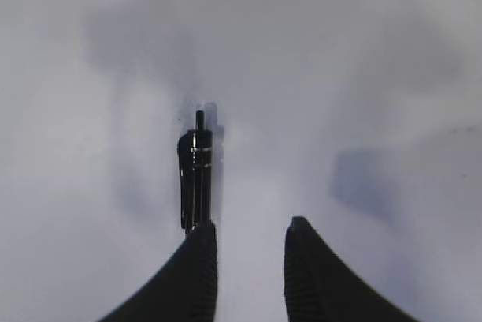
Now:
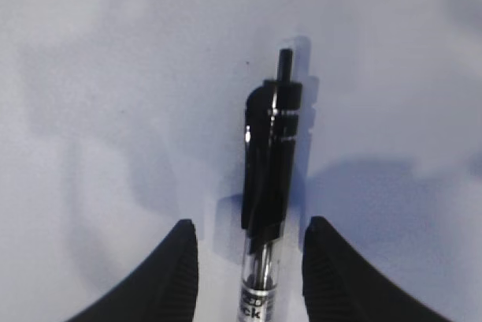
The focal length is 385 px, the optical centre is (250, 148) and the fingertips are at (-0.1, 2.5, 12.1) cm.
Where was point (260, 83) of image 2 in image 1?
[185, 132]
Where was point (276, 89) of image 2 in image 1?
[195, 135]
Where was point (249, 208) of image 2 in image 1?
[183, 212]
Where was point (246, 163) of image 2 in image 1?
[181, 183]
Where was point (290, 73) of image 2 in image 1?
[203, 125]
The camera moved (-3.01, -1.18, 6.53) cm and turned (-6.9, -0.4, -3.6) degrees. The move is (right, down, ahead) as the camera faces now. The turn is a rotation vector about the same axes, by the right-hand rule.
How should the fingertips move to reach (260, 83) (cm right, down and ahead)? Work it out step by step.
Match in image 1: (185, 132)
Lens distortion: small
Without the rotation = (185, 132) rotated by (6.9, 0.4, 3.6) degrees = (190, 81)
Shift in x = 190 - 260 = -70 px
Pixels from centre = 190 - 250 = -60 px
Depth = (focal length * move right - pixels from centre * move ahead) / shift = (385 * (-3.01) - (-60) * 6.53) / (-70) = (-1158.85 - (-391.8)) / (-70) = -767.05 / (-70) = 11.0 cm
Right of the camera = (x - centre x) * depth / focal length = (260 - 250) * 11.0 / 385 = 0.3 cm
Down from the camera = (y - centre y) * depth / focal length = (83 - 148) * 11.0 / 385 = -1.9 cm
From the fingertips = (right, down, depth) - fingertips = (0.3, -1.9, 11.0) - (-0.1, 2.5, 12.1) = (0.4, -4.4, -1.1) cm
If I closed now, would that point be between the fingertips? no
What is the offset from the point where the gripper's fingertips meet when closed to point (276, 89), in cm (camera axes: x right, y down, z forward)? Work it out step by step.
Match in image 1: (195, 135)
Lens distortion: small
Without the rotation = (195, 135) rotated by (6.9, 0.4, 3.6) degrees = (200, 85)
Shift in x = 200 - 276 = -76 px
Pixels from centre = 200 - 250 = -50 px
Depth = (focal length * move right - pixels from centre * move ahead) / shift = (385 * (-3.01) - (-50) * 6.53) / (-76) = (-1158.85 - (-326.5)) / (-76) = -832.35 / (-76) = 11.0 cm
Right of the camera = (x - centre x) * depth / focal length = (276 - 250) * 11.0 / 385 = 0.7 cm
Down from the camera = (y - centre y) * depth / focal length = (89 - 148) * 11.0 / 385 = -1.7 cm
From the fingertips = (right, down, depth) - fingertips = (0.7, -1.7, 11.0) - (-0.1, 2.5, 12.1) = (0.8, -4.2, -1.1) cm
If I closed now, would that point be between the fingertips? no
